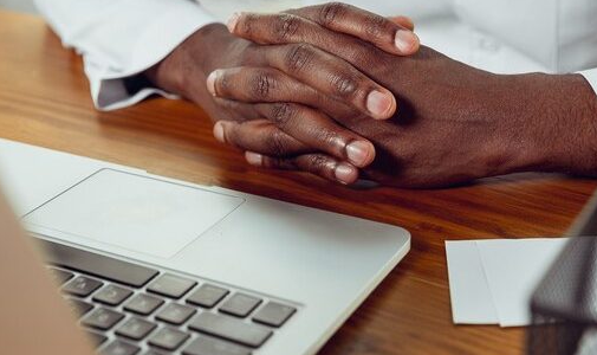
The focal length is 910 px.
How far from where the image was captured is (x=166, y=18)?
3.11ft

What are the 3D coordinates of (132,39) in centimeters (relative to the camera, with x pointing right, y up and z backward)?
(-17, 14, -96)

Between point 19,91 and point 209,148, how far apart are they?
24 cm

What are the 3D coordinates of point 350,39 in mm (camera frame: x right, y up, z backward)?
(43, 113, -745)

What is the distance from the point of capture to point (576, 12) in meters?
1.02

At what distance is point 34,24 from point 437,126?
1.98ft

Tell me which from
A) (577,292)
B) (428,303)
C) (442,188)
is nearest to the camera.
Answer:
(577,292)

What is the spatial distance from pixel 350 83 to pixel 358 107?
20 mm

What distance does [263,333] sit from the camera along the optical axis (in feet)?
1.61

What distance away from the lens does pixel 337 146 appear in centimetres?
72

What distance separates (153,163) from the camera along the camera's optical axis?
30.3 inches

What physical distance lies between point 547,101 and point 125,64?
43 cm

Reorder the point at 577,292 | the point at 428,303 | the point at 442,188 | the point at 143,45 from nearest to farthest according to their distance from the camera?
the point at 577,292, the point at 428,303, the point at 442,188, the point at 143,45

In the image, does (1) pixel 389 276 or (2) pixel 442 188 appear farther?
(2) pixel 442 188

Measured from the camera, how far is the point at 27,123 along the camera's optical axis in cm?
84

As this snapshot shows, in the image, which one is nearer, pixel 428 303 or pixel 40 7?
pixel 428 303

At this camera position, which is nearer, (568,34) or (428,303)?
(428,303)

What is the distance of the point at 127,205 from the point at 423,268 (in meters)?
0.22

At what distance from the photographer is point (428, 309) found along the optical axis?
0.55 metres

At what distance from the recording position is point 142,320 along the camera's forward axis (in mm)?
500

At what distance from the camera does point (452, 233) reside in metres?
0.64

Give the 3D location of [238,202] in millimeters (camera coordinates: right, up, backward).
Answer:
(-44, -18, -666)

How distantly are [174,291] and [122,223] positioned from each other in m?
0.12
